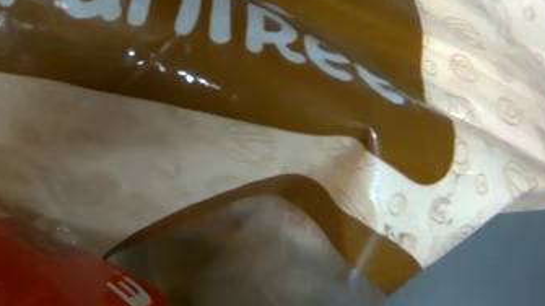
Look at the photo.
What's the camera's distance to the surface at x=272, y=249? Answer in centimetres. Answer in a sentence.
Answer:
The surface at x=272, y=249 appears at a camera distance of 10.0 cm.
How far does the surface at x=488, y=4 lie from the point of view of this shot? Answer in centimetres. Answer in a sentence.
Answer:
The surface at x=488, y=4 lies at roughly 11.8 cm from the camera.
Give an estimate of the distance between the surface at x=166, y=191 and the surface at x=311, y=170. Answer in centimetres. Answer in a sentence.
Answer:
The surface at x=311, y=170 lies at a distance from the surface at x=166, y=191 of about 2.6 cm.
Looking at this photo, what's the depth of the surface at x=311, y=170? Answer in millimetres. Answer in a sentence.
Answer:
The surface at x=311, y=170 is at a depth of 98 mm.
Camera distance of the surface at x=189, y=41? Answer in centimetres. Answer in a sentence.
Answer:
The estimated depth of the surface at x=189, y=41 from the camera is 8.8 cm.
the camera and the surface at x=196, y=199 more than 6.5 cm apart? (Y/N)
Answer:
Y.
